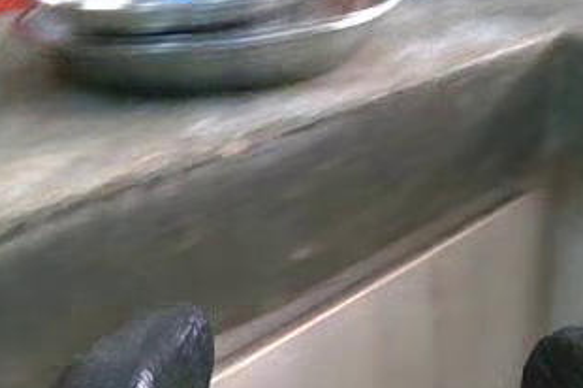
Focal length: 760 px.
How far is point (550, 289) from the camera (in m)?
0.499
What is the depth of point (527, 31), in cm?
41.3
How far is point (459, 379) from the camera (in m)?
0.468
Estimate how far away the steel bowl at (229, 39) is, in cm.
34.6
